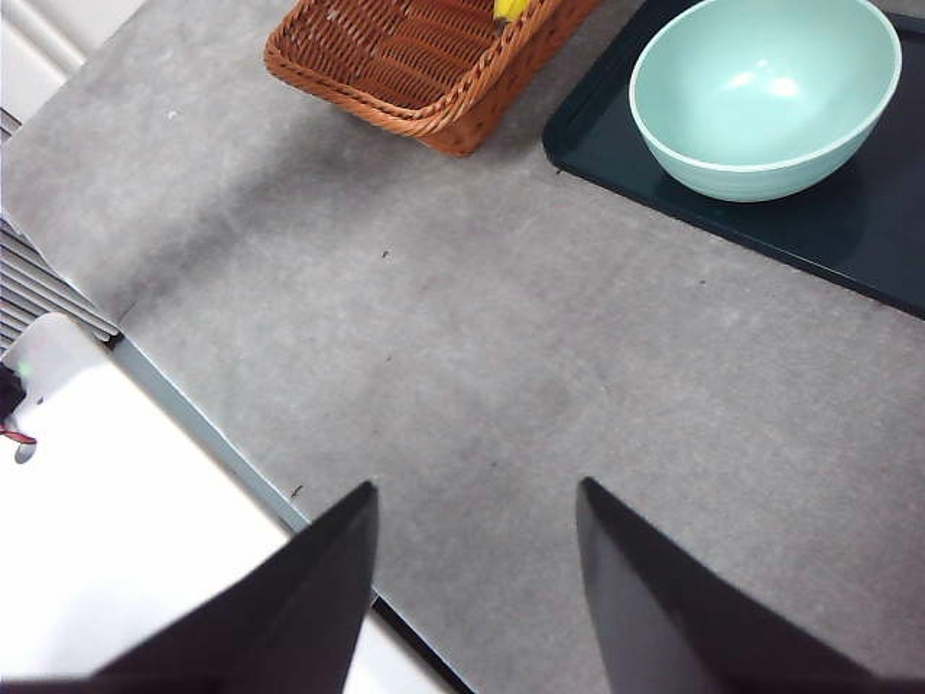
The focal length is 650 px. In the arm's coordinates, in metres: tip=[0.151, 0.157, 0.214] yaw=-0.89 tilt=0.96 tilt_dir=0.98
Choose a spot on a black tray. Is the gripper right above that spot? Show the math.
Black tray: pixel (853, 230)
Spot straight below the gripper: (645, 630)
Error right in the image ≈ 0.124 m
Error up in the image ≈ 0.177 m
Image right, in the arm's axes = (cos(yaw), sin(yaw)) = (cos(-0.89), sin(-0.89)) = (0.629, -0.777)
Image up, in the arm's axes = (-sin(yaw), cos(yaw)) = (0.777, 0.629)
Move = error right × image right + error up × image up = 0.124 × (0.629, -0.777) + 0.177 × (0.777, 0.629) = (0.216, 0.015) m
New position = tip + move = (0.151, 0.157) + (0.216, 0.015) = (0.367, 0.172) m
Distance to move = √(0.216² + 0.015²) = 0.217 m
Lined up (within 0.02 m)? 0.217 ≥ 0.02, so no
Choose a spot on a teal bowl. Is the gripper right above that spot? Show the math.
Teal bowl: pixel (756, 94)
Spot straight below the gripper: (645, 630)
Error right in the image ≈ 0.098 m
Error up in the image ≈ 0.272 m
Image right, in the arm's axes = (cos(yaw), sin(yaw)) = (cos(-0.89), sin(-0.89)) = (0.629, -0.777)
Image up, in the arm's axes = (-sin(yaw), cos(yaw)) = (0.777, 0.629)
Move = error right × image right + error up × image up = 0.098 × (0.629, -0.777) + 0.272 × (0.777, 0.629) = (0.273, 0.095) m
New position = tip + move = (0.151, 0.157) + (0.273, 0.095) = (0.424, 0.252) m
Distance to move = √(0.273² + 0.095²) = 0.289 m
Lined up (within 0.02 m)? 0.289 ≥ 0.02, so no
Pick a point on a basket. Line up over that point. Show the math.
Basket: pixel (425, 68)
Spot straight below the gripper: (645, 630)
Error right in the image ≈ -0.106 m
Error up in the image ≈ 0.376 m
Image right, in the arm's axes = (cos(yaw), sin(yaw)) = (cos(-0.89), sin(-0.89)) = (0.629, -0.777)
Image up, in the arm's axes = (-sin(yaw), cos(yaw)) = (0.777, 0.629)
Move = error right × image right + error up × image up = -0.106 × (0.629, -0.777) + 0.376 × (0.777, 0.629) = (0.225, 0.319) m
New position = tip + move = (0.151, 0.157) + (0.225, 0.319) = (0.376, 0.476) m
Distance to move = √(0.225² + 0.319²) = 0.390 m
Already lined up (within 0.02 m)? 0.390 ≥ 0.02, so no
